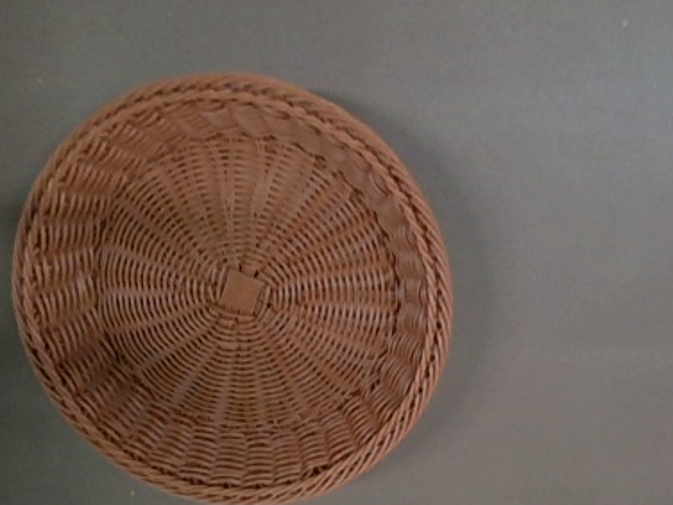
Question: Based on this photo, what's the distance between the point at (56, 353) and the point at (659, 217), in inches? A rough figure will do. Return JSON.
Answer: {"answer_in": 17}

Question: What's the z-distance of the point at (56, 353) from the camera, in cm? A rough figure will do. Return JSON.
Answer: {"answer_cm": 49}

